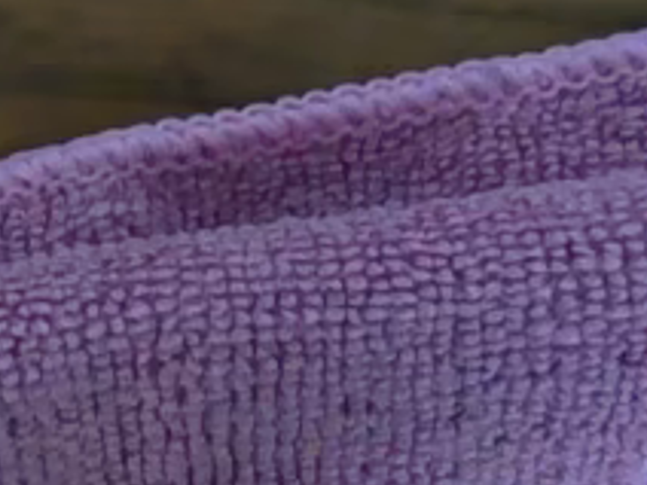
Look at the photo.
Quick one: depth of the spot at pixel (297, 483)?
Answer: approximately 85 mm
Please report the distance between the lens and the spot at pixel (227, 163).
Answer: approximately 92 mm
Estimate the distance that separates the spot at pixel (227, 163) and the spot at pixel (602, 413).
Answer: approximately 40 mm
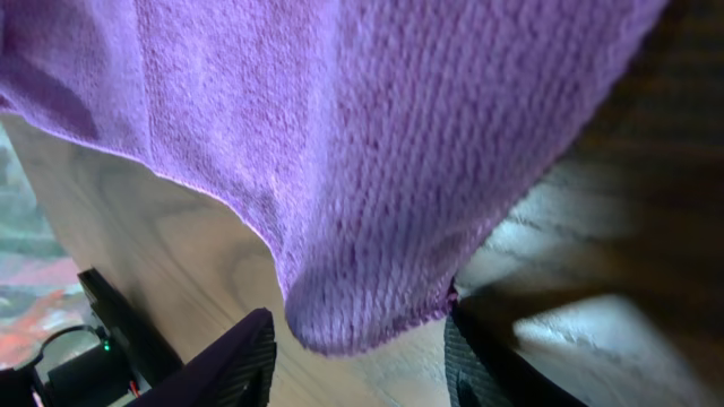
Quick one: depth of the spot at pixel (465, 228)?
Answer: approximately 74 mm
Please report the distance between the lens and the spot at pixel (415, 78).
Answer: approximately 66 mm
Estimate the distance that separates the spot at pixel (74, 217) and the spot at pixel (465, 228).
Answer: approximately 570 mm
